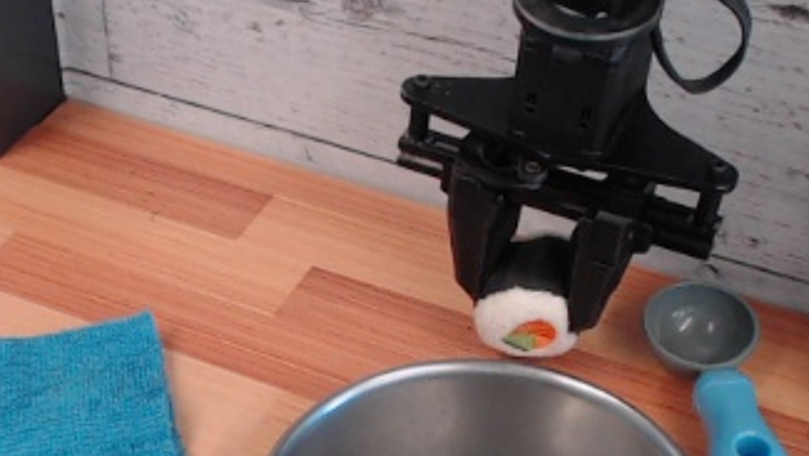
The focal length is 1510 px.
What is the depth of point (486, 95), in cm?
45.5
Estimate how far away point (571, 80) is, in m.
0.419
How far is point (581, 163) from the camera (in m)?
0.436
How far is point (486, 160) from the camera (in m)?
0.457
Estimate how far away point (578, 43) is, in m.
0.400
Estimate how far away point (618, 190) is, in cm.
44.4
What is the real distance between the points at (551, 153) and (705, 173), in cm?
4.4
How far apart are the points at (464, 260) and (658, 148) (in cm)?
7.2
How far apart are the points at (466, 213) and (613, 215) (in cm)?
4.7
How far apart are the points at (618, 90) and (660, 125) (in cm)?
3.0
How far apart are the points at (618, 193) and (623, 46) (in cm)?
5.5
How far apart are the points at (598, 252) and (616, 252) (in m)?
0.006
